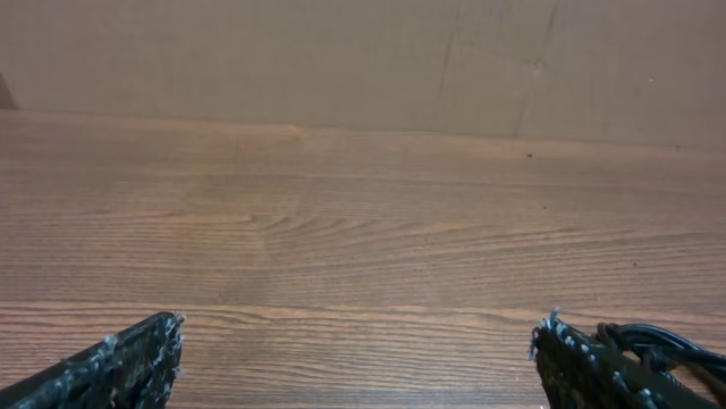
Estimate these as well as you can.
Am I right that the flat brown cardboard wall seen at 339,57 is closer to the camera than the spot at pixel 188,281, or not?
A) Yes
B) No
B
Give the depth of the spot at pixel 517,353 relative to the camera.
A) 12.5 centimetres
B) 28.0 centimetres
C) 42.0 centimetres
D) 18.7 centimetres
B
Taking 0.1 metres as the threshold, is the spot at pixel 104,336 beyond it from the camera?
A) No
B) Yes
B
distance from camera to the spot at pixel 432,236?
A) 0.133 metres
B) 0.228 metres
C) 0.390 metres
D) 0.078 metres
C
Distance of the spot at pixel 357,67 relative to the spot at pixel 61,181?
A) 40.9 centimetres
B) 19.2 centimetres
A
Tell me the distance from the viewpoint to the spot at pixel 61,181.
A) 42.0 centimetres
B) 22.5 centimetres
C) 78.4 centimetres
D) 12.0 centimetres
A
